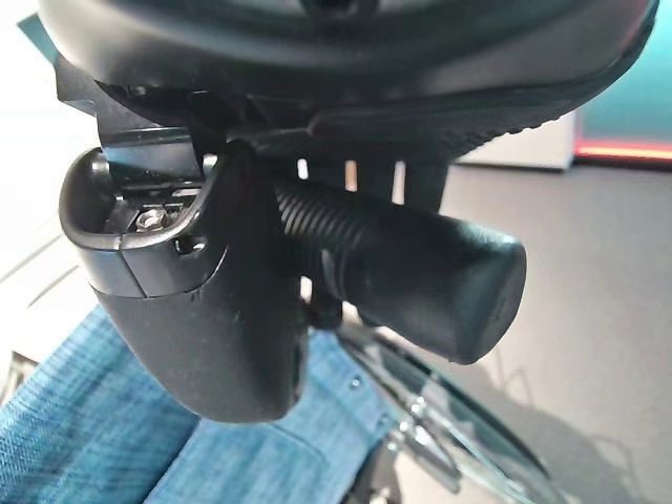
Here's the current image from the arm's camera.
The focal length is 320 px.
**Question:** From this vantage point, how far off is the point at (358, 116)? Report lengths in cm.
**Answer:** Approximately 6.6 cm

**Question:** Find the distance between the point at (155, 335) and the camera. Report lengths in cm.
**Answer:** Approximately 7.6 cm

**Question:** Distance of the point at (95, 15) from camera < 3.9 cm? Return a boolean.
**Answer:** False

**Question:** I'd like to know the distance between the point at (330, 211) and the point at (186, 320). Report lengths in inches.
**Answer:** Approximately 1.8 in

